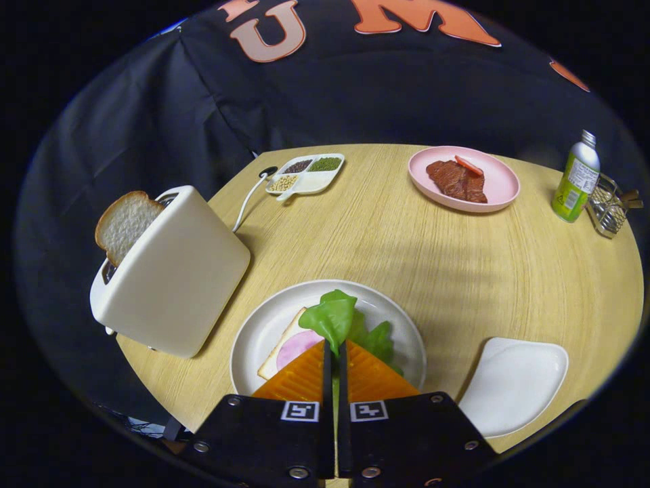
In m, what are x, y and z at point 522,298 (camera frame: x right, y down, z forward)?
(0.228, 0.070, 0.173)

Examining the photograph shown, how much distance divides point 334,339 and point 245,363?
0.459 feet

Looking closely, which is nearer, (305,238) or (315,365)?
(315,365)

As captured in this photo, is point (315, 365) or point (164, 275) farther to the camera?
point (164, 275)

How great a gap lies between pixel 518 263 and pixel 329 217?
0.974 ft

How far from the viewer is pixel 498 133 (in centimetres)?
36.5

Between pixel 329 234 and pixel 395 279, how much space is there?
13.1 cm

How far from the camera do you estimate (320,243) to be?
0.328 meters

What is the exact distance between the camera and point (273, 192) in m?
0.437

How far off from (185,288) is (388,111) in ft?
2.170

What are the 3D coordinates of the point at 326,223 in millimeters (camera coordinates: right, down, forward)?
(1, -38, 353)

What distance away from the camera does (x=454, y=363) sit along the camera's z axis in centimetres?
16.2

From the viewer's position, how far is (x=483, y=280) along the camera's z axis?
210mm

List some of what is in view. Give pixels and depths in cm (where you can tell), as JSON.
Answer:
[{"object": "cream toaster", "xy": [175, 274], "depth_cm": 20.5}, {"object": "round white plate", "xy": [256, 332], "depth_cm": 22.4}, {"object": "pink plate", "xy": [493, 177], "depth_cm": 30.7}, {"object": "empty white tray", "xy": [512, 382]}, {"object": "leafy greens", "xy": [336, 317], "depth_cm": 14.9}, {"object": "wire holder", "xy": [609, 207]}]

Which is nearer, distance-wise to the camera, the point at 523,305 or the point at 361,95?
the point at 523,305

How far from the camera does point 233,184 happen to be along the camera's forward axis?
589 mm

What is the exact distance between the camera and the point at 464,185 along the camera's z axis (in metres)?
0.280

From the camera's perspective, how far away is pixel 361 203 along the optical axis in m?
0.363
